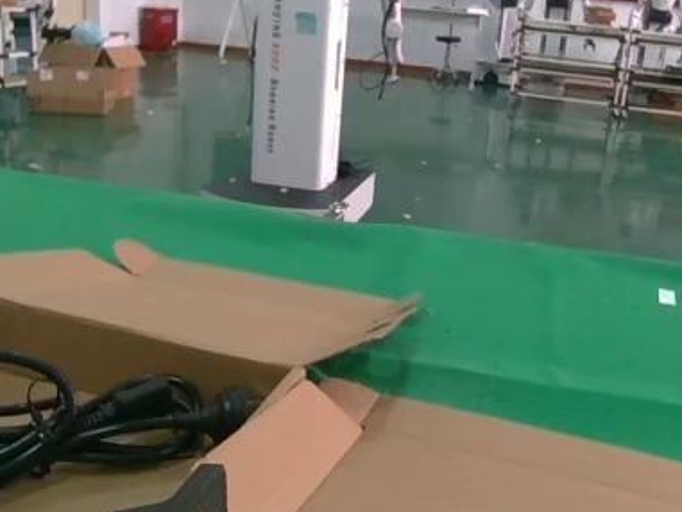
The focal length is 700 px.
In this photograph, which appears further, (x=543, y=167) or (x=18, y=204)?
(x=543, y=167)

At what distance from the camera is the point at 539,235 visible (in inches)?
122.89

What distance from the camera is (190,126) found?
468.7 cm

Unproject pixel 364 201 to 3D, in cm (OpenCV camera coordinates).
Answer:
(10.0, -22.6, 288.8)

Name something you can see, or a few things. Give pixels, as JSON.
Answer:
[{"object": "cord", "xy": [6, 430]}]

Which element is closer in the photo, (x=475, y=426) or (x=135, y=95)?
(x=475, y=426)

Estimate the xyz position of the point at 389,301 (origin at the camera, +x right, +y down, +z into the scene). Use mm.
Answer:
(45, 41, 642)

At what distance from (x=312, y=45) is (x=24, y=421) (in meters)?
2.19

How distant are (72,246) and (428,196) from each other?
2939mm

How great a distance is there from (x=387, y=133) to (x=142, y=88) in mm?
2138

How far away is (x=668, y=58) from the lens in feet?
18.52

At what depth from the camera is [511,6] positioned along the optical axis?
601.3cm

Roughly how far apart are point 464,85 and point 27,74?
3638mm

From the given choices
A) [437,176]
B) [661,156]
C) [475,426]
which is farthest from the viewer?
[661,156]

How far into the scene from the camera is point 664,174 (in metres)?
4.14

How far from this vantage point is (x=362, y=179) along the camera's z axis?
2880 millimetres

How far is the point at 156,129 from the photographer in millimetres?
4585

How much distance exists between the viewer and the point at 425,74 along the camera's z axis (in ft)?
21.89
